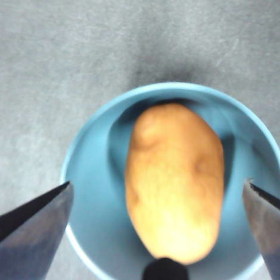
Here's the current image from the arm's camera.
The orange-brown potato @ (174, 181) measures 54 millimeters across.
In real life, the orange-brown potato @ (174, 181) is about 84 millimeters long.
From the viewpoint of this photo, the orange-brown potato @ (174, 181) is 134 millimeters away.
